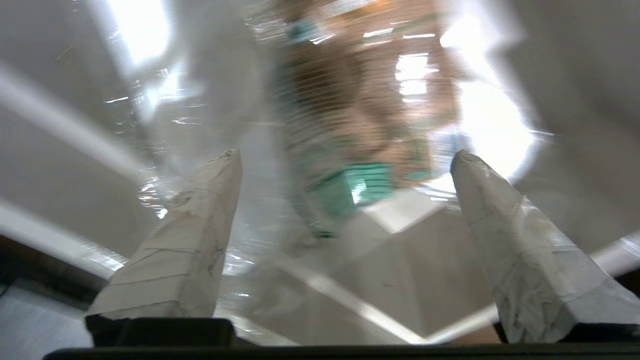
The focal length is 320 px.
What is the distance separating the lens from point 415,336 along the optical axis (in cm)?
32.5

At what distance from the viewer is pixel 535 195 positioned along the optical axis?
12.99 inches

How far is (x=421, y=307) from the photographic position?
0.353m
